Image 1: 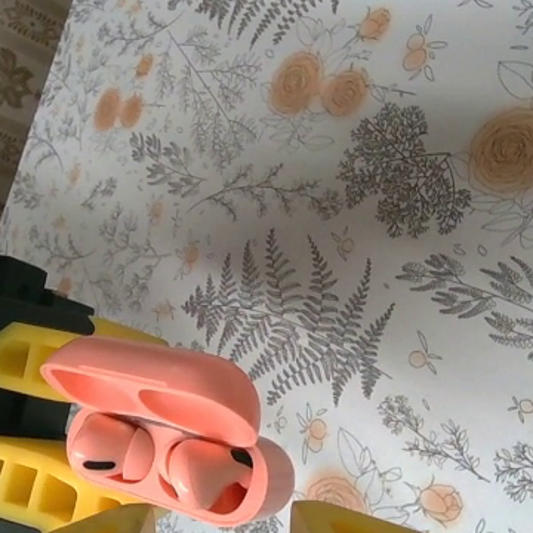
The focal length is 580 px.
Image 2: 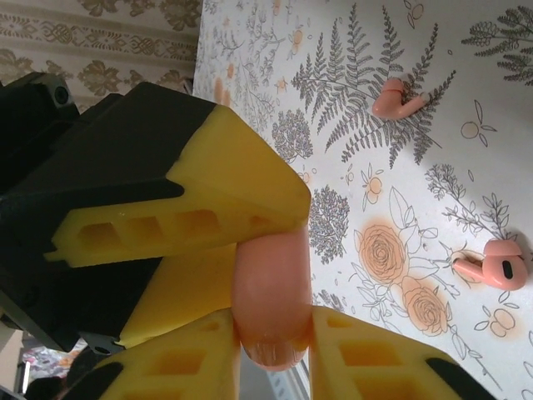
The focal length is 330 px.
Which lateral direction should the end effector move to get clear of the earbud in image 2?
left
